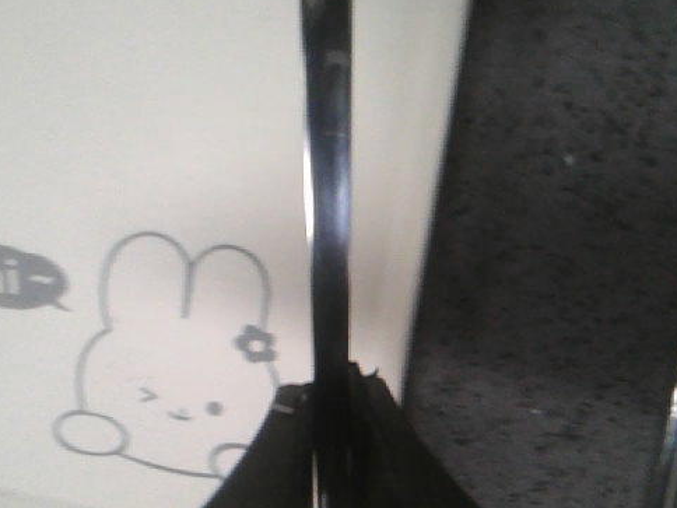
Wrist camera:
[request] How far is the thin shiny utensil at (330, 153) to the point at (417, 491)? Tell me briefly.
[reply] Somewhere around 5 cm.
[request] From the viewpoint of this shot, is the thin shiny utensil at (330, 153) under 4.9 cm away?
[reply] No.
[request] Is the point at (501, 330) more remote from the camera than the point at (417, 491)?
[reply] Yes.
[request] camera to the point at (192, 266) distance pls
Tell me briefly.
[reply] Its depth is about 19 cm.
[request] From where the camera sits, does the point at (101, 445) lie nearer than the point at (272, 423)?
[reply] No.
